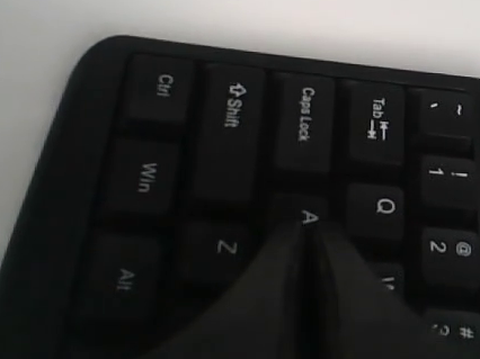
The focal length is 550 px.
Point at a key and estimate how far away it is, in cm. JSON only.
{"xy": [224, 176], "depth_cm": 13.7}
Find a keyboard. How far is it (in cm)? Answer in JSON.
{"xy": [184, 147], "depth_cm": 14.1}
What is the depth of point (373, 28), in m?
0.183
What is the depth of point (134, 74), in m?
0.147
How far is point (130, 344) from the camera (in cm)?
12.3
